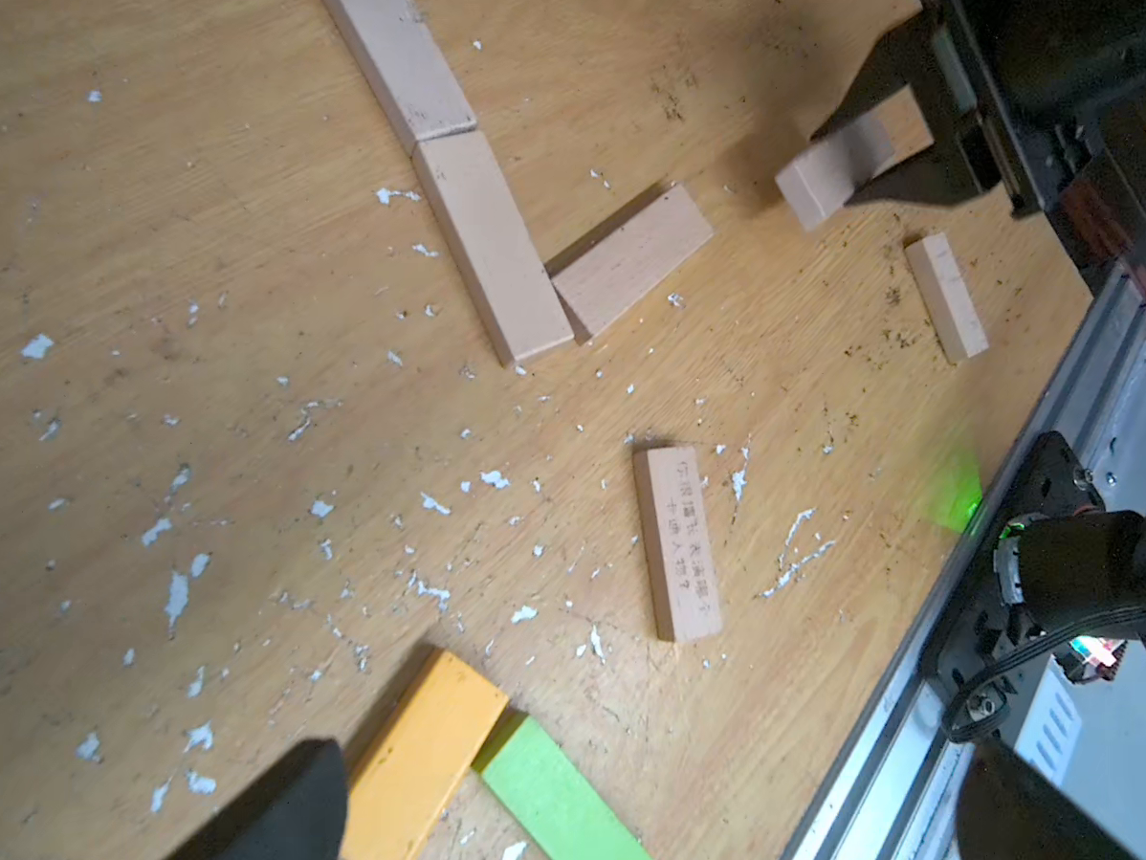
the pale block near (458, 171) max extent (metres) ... 0.089
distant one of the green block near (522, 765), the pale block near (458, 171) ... pale block
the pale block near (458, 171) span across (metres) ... 0.031
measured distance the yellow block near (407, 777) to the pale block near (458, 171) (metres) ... 0.206
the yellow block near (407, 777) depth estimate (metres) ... 0.205
